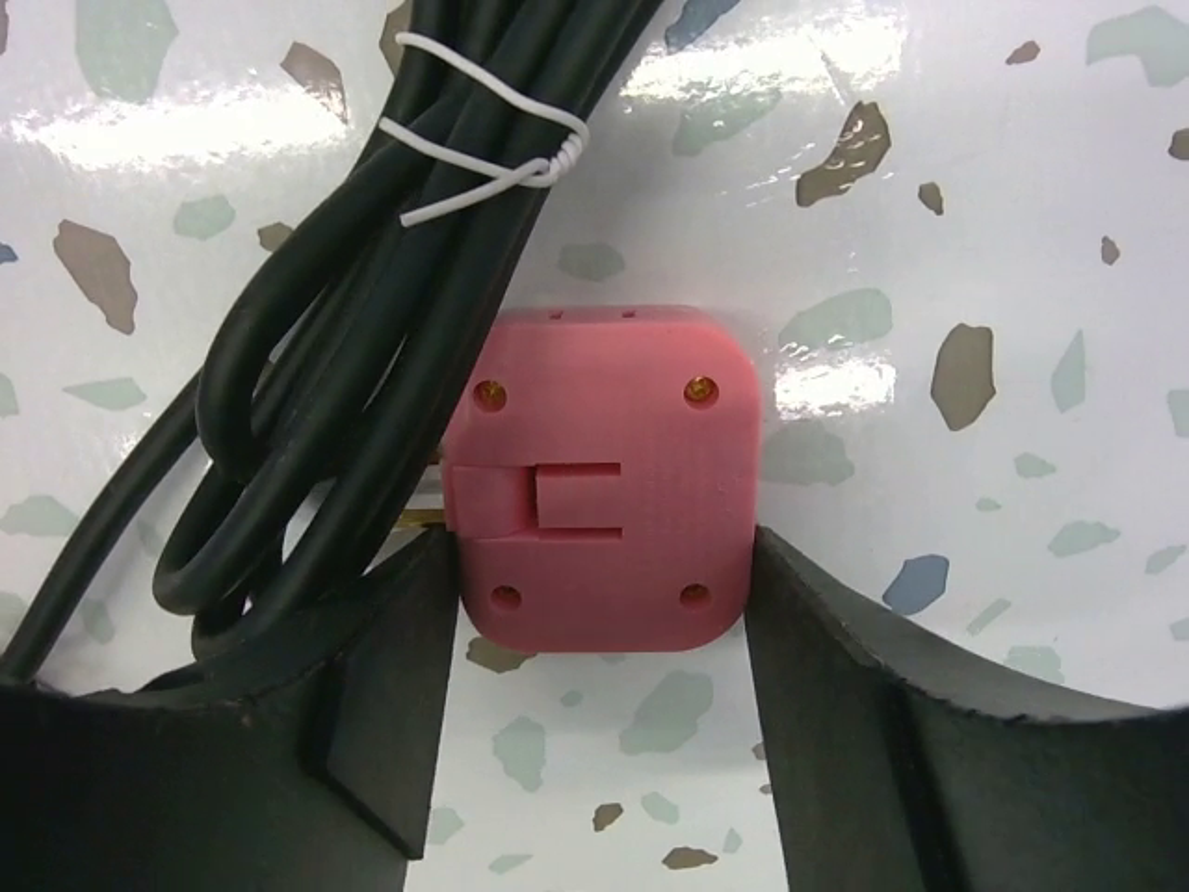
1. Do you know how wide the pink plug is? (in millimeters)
54mm
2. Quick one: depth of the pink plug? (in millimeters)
125mm
